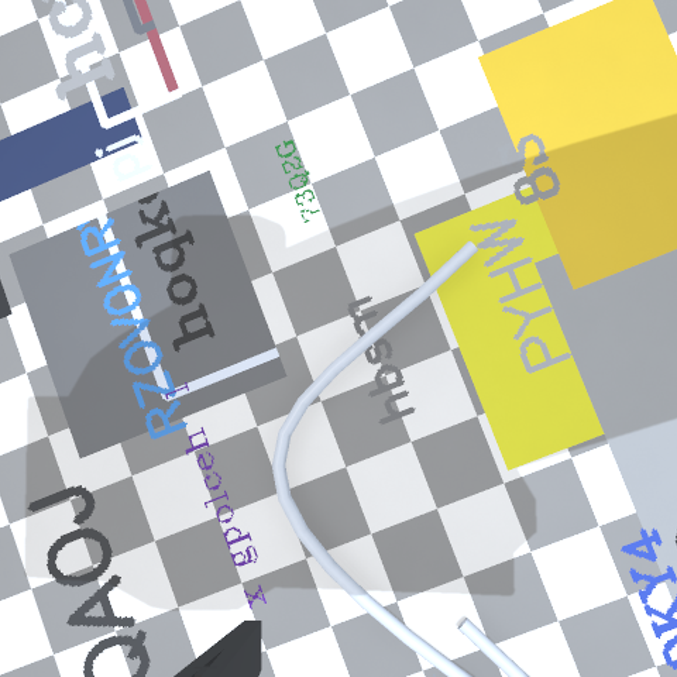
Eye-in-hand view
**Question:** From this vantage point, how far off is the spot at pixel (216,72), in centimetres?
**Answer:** 26.9 centimetres

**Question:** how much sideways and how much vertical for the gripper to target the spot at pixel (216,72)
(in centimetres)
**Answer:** left 9.5 centimetres; up 17.6 centimetres

